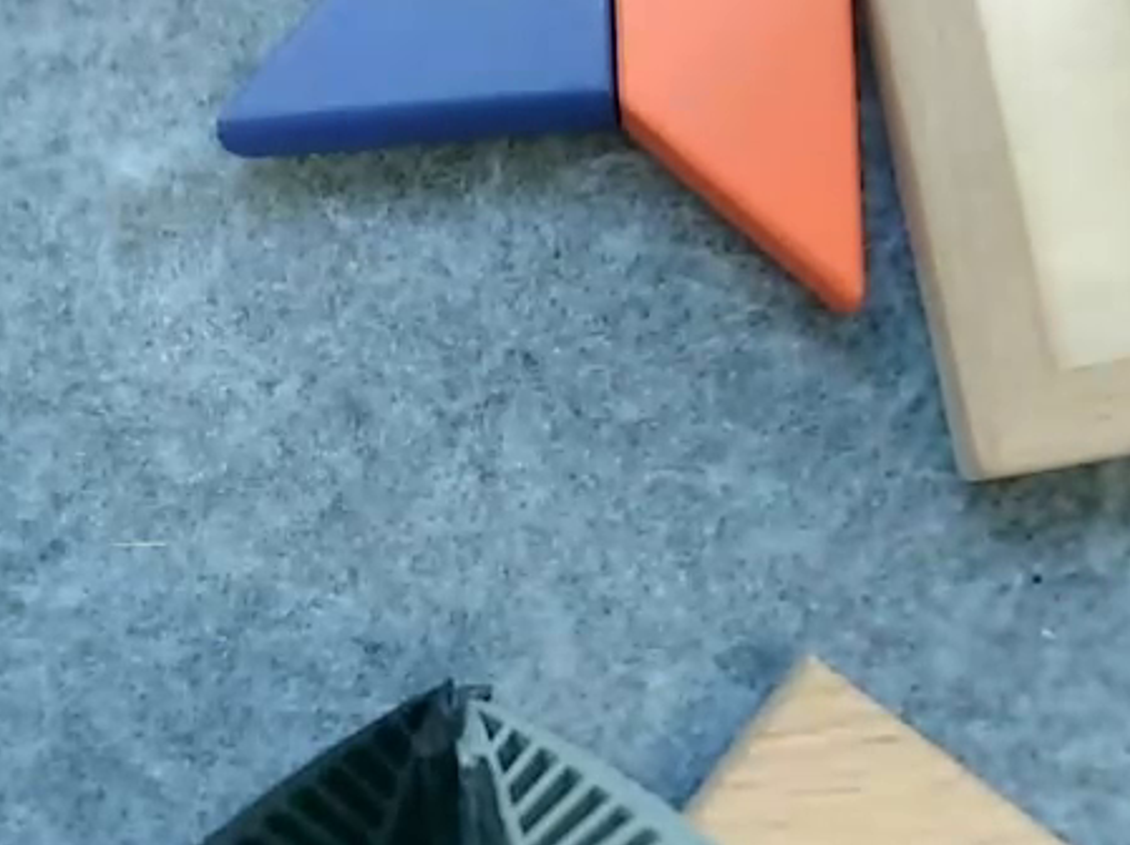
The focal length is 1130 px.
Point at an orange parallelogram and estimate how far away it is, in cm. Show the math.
Location: (736, 38)
Endpoints: (630, 135), (857, 124)
Span in pixels = sqrt((857 - 630)^2 + (135 - 124)^2) = 227 px
True span ≈ 2.3 cm
Depth = focal length * true span / span in pixels = 1130 * 2.3 / 227 = 11.4 cm
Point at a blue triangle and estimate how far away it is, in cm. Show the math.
Location: (434, 44)
Endpoints: (269, 56), (613, 32)
Span in pixels = sqrt((613 - 269)^2 + (56 - 32)^2) = 345 px
True span ≈ 3.9 cm
Depth = focal length * true span / span in pixels = 1130 * 3.9 / 345 = 12.8 cm
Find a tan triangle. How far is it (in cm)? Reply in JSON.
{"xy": [829, 798], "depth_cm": 11.6}
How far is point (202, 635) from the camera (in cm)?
13.2
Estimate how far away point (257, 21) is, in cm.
13.6
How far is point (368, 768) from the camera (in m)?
0.112
